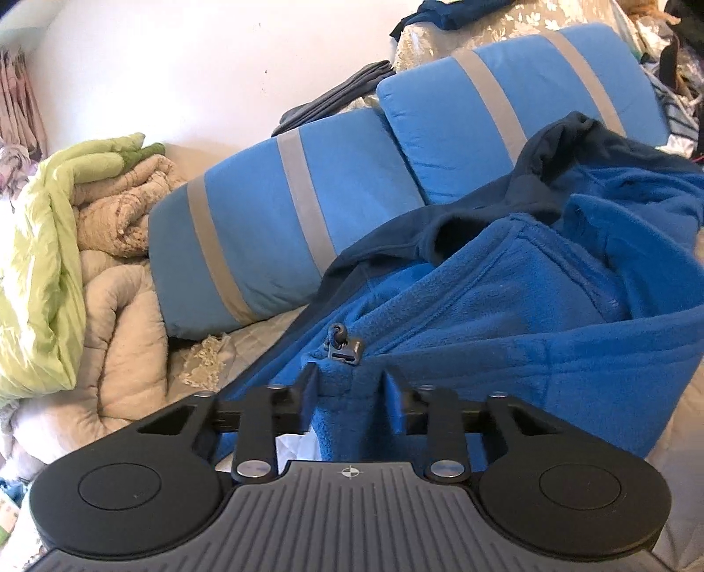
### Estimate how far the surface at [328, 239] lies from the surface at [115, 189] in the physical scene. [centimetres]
62.6

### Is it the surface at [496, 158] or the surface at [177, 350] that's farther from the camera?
surface at [177, 350]

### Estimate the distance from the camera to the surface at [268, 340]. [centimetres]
58.2

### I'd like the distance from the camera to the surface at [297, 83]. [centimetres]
79.7

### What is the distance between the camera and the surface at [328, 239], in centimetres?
57.8

